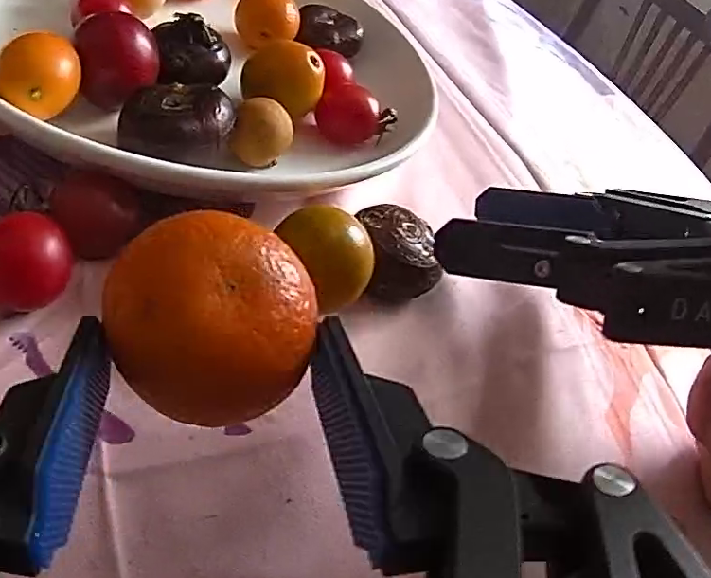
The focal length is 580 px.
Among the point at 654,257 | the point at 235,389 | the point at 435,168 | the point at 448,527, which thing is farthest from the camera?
the point at 435,168

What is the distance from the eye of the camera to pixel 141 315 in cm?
10.2

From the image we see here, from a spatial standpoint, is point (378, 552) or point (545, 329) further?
point (545, 329)

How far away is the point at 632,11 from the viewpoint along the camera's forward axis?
880 mm

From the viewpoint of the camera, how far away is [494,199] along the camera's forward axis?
0.818 ft

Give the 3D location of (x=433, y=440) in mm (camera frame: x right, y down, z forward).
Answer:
(12, 22, 83)

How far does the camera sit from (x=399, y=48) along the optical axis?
315mm

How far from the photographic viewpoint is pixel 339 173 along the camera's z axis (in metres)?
0.204

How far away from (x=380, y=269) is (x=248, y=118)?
0.076 m

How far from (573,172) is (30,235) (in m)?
0.330

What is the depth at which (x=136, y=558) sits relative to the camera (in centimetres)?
13.1

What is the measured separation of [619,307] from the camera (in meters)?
0.147

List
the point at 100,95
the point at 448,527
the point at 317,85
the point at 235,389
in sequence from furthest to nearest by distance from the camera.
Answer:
1. the point at 317,85
2. the point at 100,95
3. the point at 235,389
4. the point at 448,527

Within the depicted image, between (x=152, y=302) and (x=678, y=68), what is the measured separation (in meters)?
1.049

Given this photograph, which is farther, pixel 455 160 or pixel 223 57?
pixel 455 160

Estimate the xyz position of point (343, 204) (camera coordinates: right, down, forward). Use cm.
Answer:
(-0.5, -3.7, 25.3)

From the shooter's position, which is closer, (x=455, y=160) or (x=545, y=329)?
(x=545, y=329)

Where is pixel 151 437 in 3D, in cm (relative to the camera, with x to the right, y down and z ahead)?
(-5.5, 4.3, 15.4)

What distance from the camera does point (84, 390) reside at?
3.60 inches

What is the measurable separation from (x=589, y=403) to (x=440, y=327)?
0.075 metres

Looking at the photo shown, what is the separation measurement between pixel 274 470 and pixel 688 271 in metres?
0.128

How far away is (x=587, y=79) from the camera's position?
490mm

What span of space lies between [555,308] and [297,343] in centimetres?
18.1
